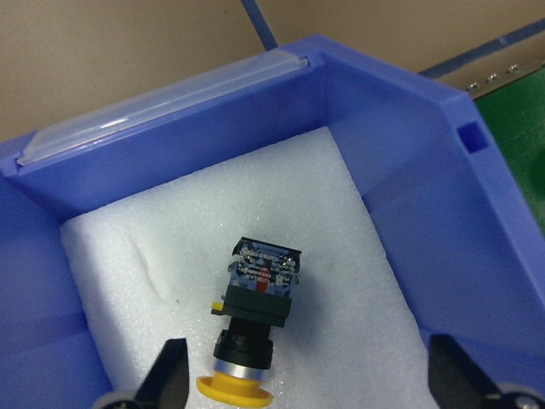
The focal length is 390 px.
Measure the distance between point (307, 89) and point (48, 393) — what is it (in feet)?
0.635

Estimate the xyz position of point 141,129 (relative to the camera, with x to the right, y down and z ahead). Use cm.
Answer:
(-6.8, -4.0, 20.3)

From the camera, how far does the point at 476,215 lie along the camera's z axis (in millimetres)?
139

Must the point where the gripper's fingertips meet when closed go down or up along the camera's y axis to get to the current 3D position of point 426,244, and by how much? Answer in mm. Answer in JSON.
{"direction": "up", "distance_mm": 39}

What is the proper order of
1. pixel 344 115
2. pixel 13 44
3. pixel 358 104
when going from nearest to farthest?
1. pixel 358 104
2. pixel 344 115
3. pixel 13 44

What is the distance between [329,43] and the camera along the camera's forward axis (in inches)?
8.65

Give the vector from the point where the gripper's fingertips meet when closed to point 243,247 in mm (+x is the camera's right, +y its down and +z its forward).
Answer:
(-28, -36, 42)

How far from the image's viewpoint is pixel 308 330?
8.74 inches

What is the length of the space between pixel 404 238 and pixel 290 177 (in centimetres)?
7.6

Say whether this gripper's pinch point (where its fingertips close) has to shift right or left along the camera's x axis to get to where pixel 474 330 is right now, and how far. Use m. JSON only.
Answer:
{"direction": "right", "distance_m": 0.074}

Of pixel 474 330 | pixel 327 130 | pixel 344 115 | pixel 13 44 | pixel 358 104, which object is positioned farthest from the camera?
pixel 13 44

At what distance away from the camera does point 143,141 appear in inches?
8.24

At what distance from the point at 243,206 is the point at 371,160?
80 mm

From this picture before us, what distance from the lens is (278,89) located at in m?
0.217

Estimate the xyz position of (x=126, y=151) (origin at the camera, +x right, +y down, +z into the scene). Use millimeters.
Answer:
(-79, -29, 210)

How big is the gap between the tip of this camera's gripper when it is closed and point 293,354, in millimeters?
63

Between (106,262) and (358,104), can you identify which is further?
(106,262)

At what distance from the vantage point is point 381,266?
0.763 ft

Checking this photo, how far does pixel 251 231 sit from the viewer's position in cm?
23.4

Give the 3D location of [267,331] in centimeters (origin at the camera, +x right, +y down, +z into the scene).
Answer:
(-0.4, 6.3, 19.8)

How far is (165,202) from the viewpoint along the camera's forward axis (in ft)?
0.777

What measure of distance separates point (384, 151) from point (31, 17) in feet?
0.884

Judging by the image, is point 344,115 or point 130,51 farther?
point 130,51

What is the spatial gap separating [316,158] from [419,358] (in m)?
0.130

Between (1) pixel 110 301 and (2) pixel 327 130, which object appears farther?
(2) pixel 327 130

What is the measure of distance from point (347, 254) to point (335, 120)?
0.079 metres

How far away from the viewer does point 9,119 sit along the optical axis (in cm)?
26.7
